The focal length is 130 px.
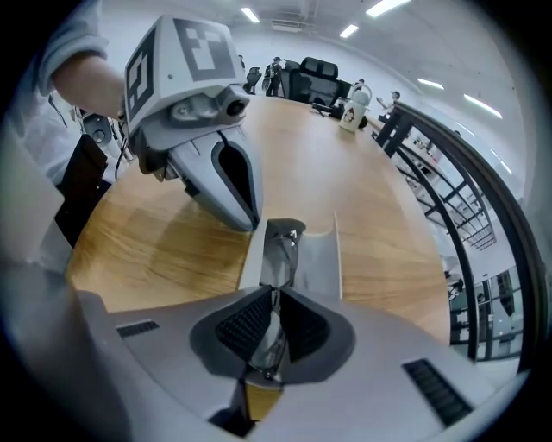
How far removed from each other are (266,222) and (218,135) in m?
0.104

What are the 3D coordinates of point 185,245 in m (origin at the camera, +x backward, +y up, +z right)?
(-0.137, -0.030, -0.113)

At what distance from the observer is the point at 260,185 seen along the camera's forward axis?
144 mm

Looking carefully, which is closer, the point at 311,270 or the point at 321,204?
the point at 311,270

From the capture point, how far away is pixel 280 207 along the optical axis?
0.627 feet

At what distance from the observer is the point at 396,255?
0.175 metres

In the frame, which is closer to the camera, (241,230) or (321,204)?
(241,230)

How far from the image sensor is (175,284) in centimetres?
11.3

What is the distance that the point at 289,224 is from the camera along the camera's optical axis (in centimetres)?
15.4

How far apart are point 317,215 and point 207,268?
0.165 metres

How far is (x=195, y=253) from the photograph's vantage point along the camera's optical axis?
0.443ft

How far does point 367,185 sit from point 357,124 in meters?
0.411

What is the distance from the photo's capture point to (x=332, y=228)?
185 millimetres

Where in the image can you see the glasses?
[279,255]

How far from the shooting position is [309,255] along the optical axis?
15.6 centimetres

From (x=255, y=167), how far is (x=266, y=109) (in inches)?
21.60

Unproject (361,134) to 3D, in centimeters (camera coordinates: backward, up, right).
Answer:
(-50.6, 42.9, 41.6)

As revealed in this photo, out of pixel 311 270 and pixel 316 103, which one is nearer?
pixel 311 270
